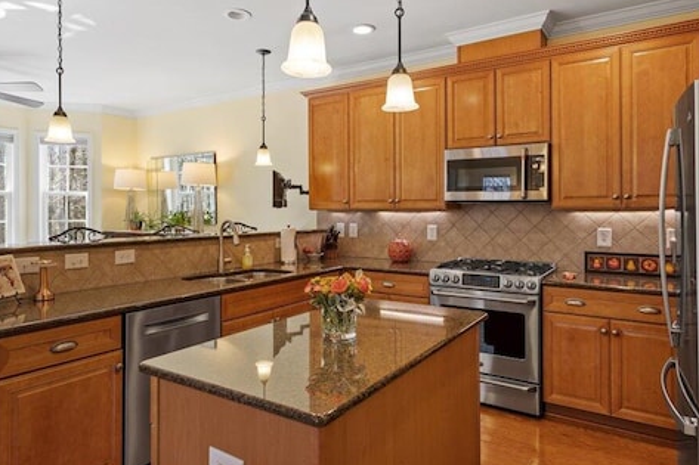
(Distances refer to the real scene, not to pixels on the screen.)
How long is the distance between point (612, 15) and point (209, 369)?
368 centimetres

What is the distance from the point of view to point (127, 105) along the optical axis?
659 centimetres

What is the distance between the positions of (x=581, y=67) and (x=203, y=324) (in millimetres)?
2995

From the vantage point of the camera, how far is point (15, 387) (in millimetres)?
2005

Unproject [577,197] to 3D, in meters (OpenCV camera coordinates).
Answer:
(1.57, -0.25, 3.40)

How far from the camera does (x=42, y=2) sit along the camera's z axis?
132 inches

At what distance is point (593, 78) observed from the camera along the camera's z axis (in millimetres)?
3292

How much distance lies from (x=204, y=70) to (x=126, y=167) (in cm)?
261

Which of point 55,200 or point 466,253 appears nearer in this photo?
point 466,253

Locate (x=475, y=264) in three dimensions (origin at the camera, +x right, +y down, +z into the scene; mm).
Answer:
(976, 250, 3817)

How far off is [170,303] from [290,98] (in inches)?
130

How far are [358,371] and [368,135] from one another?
3.09 meters

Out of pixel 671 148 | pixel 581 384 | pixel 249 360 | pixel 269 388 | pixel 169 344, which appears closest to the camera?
pixel 269 388

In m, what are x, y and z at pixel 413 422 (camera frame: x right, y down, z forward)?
(0.20, 0.62, 1.60)

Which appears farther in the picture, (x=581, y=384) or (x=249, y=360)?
(x=581, y=384)

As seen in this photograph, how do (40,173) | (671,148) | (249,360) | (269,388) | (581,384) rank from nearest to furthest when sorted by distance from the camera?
1. (269,388)
2. (249,360)
3. (671,148)
4. (581,384)
5. (40,173)

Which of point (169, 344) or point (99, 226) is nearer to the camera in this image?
point (169, 344)

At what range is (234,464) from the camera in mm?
1323

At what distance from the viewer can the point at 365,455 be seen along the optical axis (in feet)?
4.44

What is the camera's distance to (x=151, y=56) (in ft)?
15.1

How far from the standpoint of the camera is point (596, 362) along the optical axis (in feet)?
10.2

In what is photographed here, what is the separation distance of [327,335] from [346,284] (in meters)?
0.22

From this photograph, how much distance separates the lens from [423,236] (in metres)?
4.36
